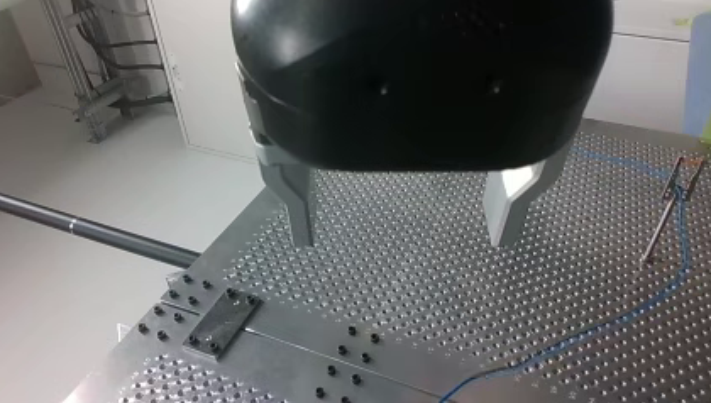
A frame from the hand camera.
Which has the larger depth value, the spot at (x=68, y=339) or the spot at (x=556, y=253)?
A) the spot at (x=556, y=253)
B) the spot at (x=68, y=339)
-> B
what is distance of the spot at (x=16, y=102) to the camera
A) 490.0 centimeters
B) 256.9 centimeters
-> B
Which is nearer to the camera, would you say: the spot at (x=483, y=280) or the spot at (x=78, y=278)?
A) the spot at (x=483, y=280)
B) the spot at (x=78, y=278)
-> A
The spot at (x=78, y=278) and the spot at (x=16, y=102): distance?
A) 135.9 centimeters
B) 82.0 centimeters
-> A
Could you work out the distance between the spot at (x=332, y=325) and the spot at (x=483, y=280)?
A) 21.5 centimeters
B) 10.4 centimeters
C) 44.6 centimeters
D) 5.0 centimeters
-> A
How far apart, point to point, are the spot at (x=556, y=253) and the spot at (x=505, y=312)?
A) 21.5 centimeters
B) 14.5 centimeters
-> B
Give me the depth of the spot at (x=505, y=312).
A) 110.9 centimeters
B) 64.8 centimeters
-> B
